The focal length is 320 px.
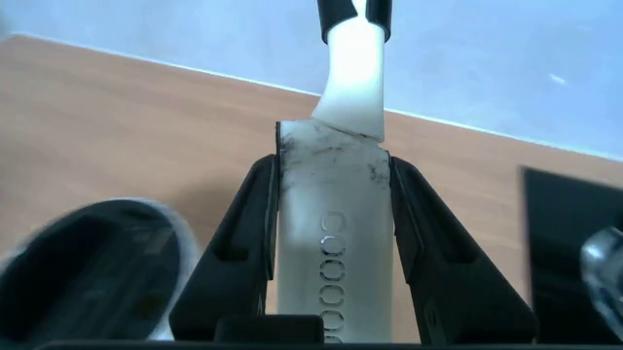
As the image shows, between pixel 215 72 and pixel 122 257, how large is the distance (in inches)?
23.98

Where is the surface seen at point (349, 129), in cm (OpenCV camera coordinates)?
(1.6, -1.8, 13.0)

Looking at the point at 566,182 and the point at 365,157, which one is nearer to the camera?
the point at 365,157

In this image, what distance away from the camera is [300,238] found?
124 mm

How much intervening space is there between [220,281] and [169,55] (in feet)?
2.737

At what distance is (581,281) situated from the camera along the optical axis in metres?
0.444

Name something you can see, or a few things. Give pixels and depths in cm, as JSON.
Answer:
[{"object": "knife", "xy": [355, 78], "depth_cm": 13.2}, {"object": "holder", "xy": [97, 262], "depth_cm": 25.0}]

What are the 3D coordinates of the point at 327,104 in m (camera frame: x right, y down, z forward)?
(0.007, -0.028, 0.133)

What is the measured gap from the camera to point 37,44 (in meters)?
0.920

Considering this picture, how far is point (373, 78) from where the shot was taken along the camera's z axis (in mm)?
133

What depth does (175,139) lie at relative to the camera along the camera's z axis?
2.112ft

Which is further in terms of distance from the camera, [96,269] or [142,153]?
[142,153]

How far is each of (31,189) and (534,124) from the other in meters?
0.936

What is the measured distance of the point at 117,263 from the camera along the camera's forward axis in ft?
0.811

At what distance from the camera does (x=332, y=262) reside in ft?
0.402

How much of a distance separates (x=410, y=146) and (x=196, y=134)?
1.409 ft

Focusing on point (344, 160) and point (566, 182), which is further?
point (566, 182)

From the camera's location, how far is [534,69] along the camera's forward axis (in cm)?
51.9
